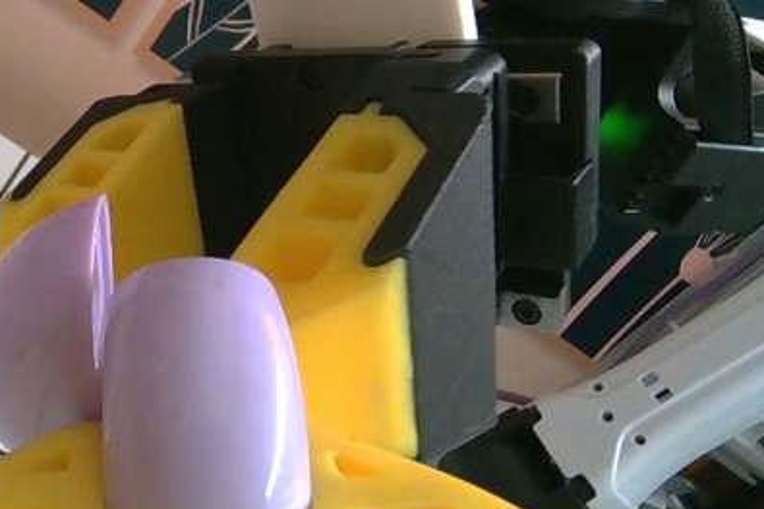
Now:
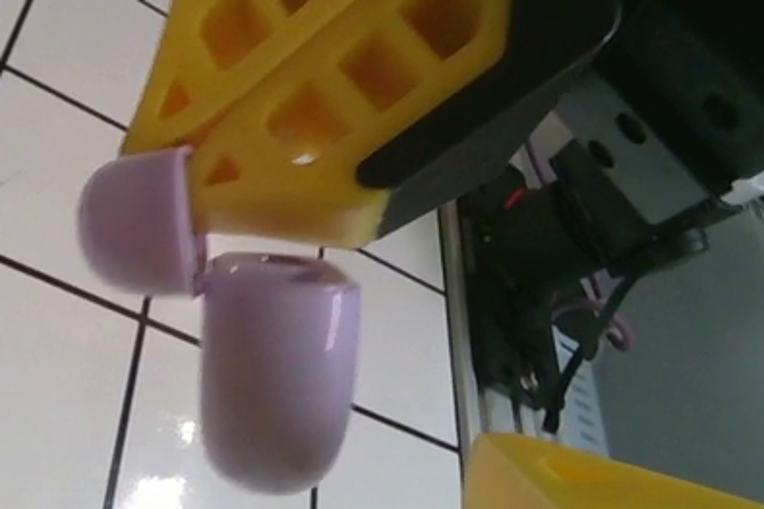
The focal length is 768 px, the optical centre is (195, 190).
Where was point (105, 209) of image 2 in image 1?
moved
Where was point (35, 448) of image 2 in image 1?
out of view
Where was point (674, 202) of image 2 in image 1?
moved
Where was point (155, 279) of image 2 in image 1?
moved
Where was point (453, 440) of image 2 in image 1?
out of view
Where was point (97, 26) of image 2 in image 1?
out of view
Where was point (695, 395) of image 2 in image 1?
out of view
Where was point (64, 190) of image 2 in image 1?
out of view
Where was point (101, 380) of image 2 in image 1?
out of view
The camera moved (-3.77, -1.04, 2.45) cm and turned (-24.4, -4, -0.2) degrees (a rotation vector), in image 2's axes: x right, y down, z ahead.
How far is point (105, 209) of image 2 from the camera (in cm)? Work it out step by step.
Match in image 1: it moved, so can't triangulate
Depth ≈ 10.8 cm
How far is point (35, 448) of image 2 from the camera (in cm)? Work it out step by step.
Match in image 1: out of view, so can't triangulate
Depth ≈ 28.9 cm
